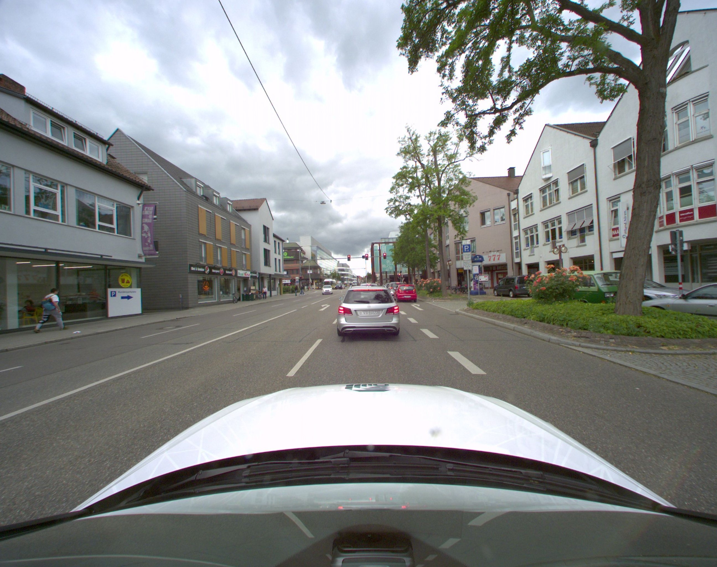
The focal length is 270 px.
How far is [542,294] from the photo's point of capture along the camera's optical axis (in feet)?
32.4

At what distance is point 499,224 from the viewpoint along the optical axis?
35.1 metres

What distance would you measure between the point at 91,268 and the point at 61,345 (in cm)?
1106

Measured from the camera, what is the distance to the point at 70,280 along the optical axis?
53.8ft

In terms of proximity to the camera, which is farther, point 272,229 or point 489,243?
point 272,229

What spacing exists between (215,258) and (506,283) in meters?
26.3

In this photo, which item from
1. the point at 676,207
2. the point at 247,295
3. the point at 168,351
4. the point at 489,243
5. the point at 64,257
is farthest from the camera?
the point at 489,243

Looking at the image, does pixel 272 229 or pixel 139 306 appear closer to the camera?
pixel 139 306

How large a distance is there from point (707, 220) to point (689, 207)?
1036mm

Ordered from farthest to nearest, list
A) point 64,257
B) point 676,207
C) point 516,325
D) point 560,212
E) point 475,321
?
point 560,212
point 676,207
point 64,257
point 475,321
point 516,325

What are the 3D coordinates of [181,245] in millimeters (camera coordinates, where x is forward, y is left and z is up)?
(20476, 13864, 2776)

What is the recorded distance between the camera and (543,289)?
941cm

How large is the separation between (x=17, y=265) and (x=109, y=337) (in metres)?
6.00

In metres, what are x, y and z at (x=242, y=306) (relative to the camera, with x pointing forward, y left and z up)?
(22.62, 10.18, -2.03)

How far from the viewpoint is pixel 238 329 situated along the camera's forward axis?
929cm

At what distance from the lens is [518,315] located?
9493 mm

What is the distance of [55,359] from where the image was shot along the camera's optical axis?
6.11m

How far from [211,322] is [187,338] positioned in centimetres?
395

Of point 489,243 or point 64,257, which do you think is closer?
point 64,257

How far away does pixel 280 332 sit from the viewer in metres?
8.69

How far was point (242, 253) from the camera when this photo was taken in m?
30.1

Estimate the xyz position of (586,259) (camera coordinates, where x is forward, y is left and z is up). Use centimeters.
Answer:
(2738, -2277, 227)

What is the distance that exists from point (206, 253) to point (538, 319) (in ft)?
79.0
